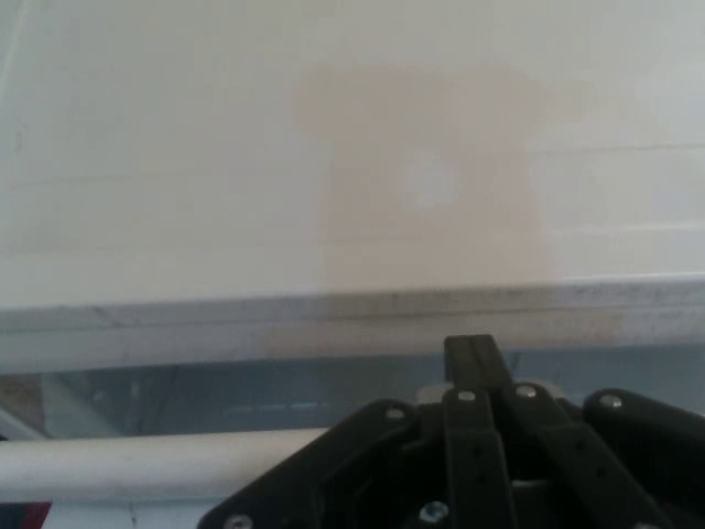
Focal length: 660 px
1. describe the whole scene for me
A black gripper with visible screws reaches in from the bottom of the frame, in front of a pale off-white surface with a faint pinkish-tan tint in the middle. Below the surface's front edge there's a bluish-grey area and a white horizontal bar on the left. The image is a bit hazy and nothing appears to be held in the gripper.
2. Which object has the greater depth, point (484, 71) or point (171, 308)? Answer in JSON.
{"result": "point (484, 71)"}
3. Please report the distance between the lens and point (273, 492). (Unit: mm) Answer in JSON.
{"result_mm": 107}
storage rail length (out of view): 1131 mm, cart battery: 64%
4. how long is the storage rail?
1131 mm
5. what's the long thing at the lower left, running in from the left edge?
It's a white, rounded horizontal bar.
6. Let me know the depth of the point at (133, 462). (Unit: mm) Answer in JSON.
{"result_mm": 208}
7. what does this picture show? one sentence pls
A close view of a plain off-white surface and its front edge, with a black robot gripper in the foreground.
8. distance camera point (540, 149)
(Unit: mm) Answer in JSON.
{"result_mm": 243}
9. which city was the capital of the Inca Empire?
Cusco was the capital of the Inca Empire.
